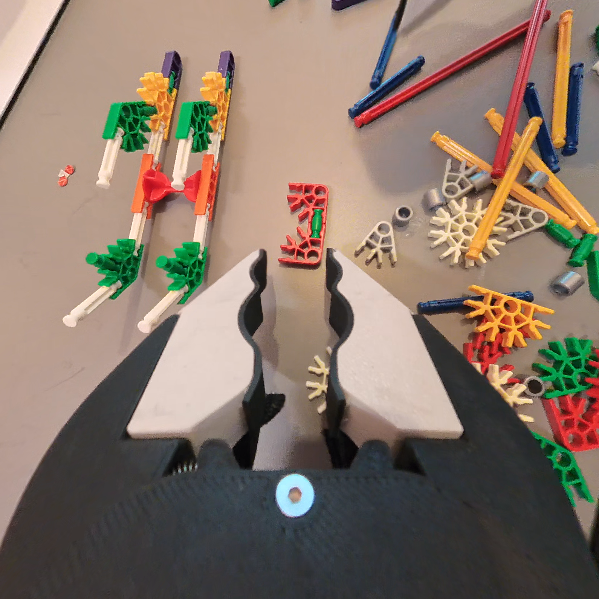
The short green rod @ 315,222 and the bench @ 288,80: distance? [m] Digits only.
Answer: 0.102
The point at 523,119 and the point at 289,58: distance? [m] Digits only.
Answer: 0.146
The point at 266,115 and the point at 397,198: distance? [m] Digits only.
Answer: 0.098
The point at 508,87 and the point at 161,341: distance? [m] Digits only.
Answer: 0.228
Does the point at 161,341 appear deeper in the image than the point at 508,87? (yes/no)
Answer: no
